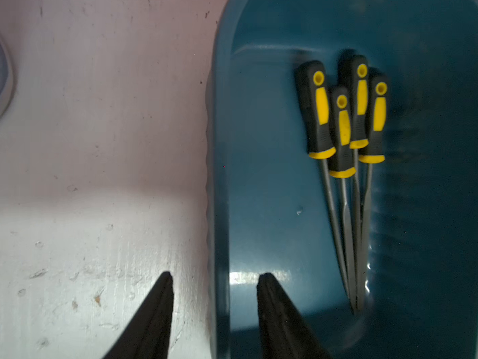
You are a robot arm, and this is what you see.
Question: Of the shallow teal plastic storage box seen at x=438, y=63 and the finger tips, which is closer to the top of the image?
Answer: The shallow teal plastic storage box seen at x=438, y=63 is closer to the top edge than the finger tips.

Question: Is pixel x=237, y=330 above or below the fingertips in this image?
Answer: Pixel x=237, y=330 appears below the fingertips in the image.

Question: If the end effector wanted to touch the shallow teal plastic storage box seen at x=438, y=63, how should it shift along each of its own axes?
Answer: Estimate: 14.0 centimetres to the right, 7.3 centimetres up and 8.9 centimetres forward.

